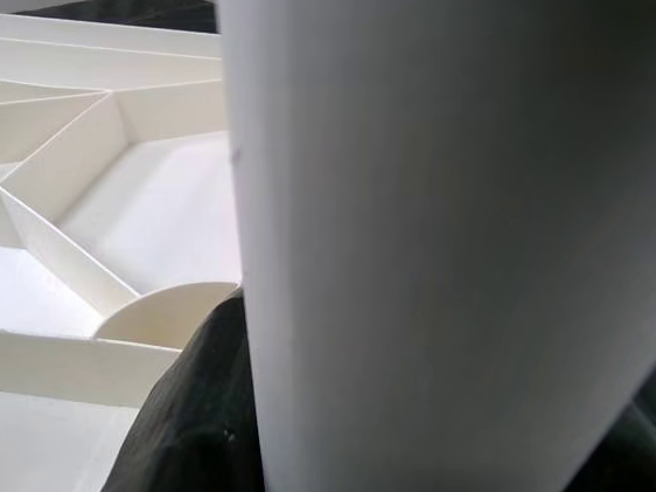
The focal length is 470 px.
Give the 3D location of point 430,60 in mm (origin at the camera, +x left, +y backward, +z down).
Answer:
(-8, -37, -15)

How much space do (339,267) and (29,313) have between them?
165 mm

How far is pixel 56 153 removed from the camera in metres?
0.22

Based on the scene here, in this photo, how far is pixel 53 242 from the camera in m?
0.18

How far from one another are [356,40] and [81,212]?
0.21 metres

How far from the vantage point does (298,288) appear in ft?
0.17

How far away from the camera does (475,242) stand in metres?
0.04

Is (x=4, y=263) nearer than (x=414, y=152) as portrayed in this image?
No

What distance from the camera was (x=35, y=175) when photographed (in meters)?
0.21

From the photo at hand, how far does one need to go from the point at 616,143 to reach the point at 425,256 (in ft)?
0.06

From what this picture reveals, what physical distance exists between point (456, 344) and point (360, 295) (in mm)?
12

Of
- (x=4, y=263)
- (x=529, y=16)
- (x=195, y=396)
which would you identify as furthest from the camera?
(x=4, y=263)

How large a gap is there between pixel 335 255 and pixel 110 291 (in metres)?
0.14

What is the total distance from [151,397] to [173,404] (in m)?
0.01

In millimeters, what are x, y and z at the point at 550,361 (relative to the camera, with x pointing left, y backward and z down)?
(-25, -51, 13)

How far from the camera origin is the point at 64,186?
0.724 feet

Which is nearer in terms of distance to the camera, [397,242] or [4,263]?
[397,242]

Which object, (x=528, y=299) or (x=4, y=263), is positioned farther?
(x=4, y=263)

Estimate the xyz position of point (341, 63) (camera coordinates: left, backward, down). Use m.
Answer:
(-0.001, -0.039, -0.015)

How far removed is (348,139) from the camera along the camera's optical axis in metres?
0.04

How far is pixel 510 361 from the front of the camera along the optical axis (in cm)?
5.1

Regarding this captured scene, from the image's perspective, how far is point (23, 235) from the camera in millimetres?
194

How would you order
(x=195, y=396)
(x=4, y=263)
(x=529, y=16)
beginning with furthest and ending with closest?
(x=4, y=263) → (x=195, y=396) → (x=529, y=16)
